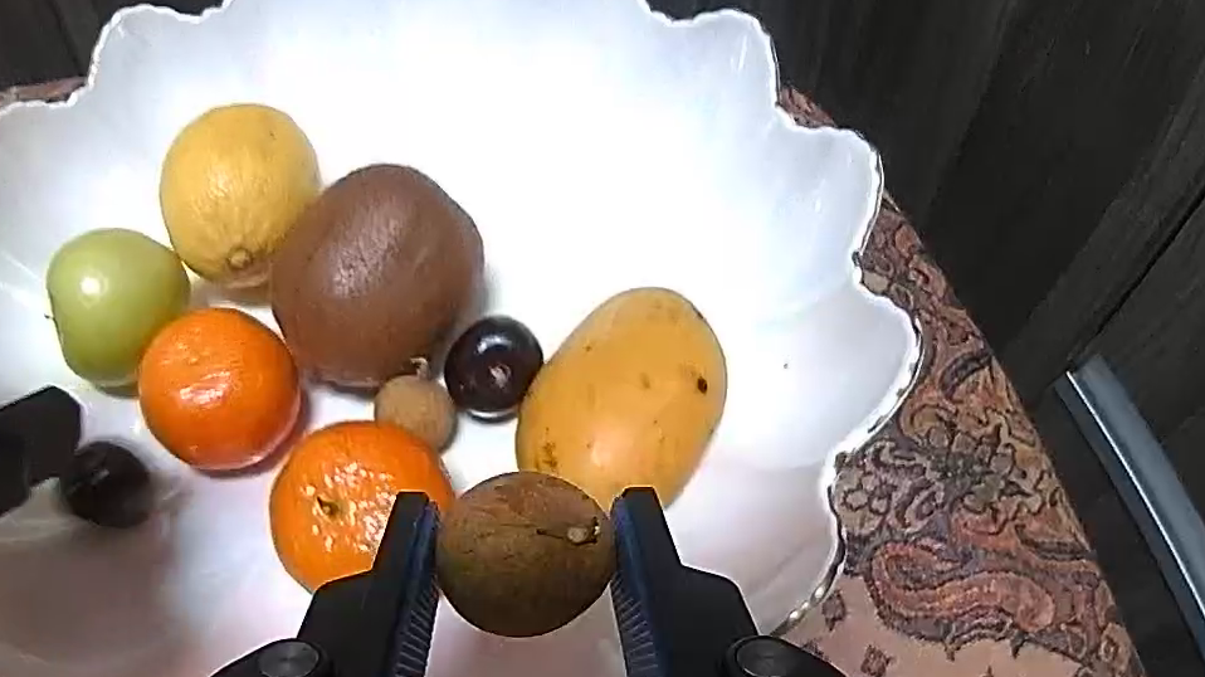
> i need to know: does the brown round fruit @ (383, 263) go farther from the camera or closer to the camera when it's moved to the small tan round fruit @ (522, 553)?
closer
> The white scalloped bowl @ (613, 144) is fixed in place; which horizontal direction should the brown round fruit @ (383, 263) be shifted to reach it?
right
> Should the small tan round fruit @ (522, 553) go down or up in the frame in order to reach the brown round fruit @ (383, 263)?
up
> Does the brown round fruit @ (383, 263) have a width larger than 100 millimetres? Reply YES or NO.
NO
